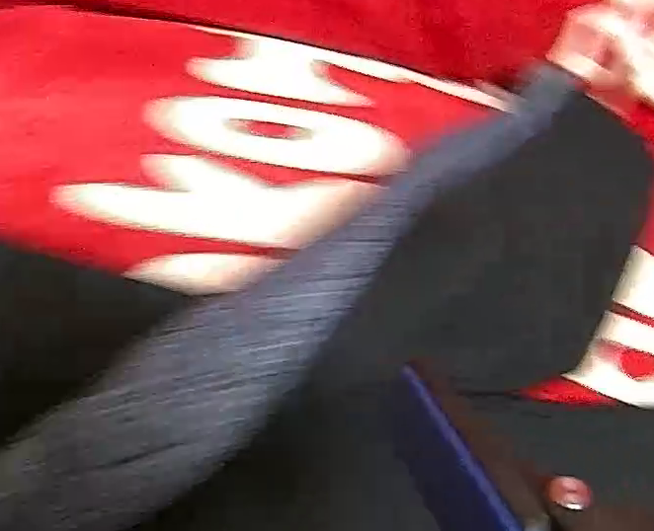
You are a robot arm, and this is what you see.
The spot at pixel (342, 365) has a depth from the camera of 22.3 cm.
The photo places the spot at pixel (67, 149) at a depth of 28.2 cm.
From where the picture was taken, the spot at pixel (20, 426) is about 17.6 cm away.
